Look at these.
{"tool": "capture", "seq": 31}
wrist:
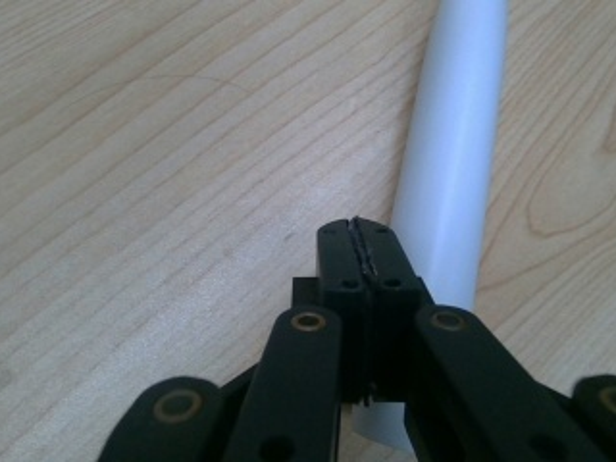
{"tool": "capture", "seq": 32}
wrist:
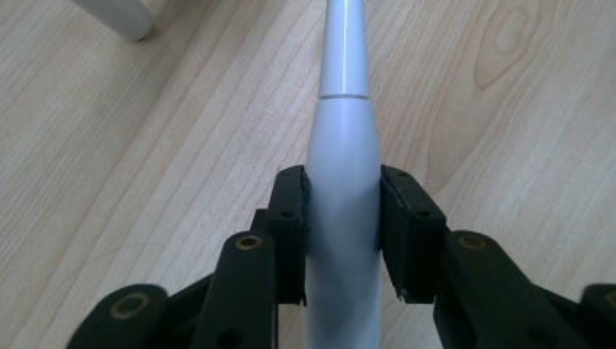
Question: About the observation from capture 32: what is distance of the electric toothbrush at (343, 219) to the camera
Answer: 3.7 inches

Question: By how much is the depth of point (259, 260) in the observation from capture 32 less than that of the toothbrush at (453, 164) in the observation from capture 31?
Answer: 2.2 inches

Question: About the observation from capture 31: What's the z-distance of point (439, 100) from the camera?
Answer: 5.0 inches

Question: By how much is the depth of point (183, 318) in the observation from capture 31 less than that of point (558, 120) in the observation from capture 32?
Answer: 1.1 inches

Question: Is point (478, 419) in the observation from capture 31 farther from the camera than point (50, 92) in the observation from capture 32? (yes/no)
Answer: no

